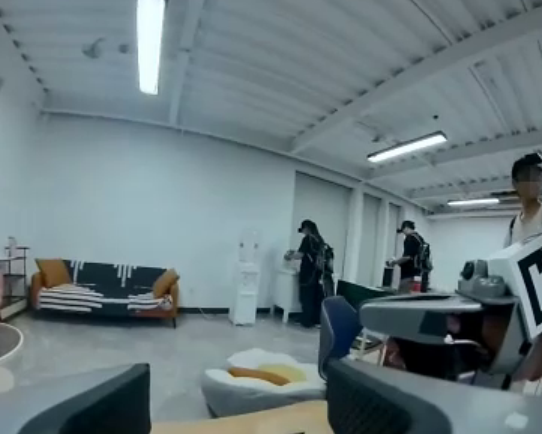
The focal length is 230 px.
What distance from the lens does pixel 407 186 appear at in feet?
17.144

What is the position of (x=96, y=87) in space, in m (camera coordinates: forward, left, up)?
(2.283, 2.142, 1.762)

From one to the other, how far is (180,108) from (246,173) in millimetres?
1387

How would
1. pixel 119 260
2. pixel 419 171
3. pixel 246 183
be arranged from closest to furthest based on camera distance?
pixel 119 260 < pixel 246 183 < pixel 419 171

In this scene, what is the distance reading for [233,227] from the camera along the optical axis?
11.295 ft

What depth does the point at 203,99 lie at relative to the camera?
2790 millimetres

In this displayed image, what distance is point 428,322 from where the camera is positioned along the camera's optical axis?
0.157 meters

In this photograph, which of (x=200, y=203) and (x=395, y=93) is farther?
(x=200, y=203)

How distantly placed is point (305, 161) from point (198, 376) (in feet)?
12.557

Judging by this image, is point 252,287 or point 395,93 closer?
point 395,93

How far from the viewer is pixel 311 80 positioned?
237.7 cm

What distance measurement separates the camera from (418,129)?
2940 millimetres

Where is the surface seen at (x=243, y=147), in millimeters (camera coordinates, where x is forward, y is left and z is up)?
(3681, 426, 1138)

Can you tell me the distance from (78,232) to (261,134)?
307.0cm

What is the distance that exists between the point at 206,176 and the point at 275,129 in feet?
4.230

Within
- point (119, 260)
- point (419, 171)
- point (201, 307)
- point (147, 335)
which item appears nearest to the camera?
point (147, 335)

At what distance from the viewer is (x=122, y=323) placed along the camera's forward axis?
2104 millimetres

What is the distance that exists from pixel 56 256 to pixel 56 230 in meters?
0.343

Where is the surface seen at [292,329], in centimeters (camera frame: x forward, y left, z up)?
(293.1, -32.4, -157.4)

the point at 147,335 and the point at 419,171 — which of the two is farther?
the point at 419,171

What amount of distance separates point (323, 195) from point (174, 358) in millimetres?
3885

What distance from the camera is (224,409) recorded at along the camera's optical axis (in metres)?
0.867

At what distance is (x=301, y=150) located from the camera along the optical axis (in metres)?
3.987
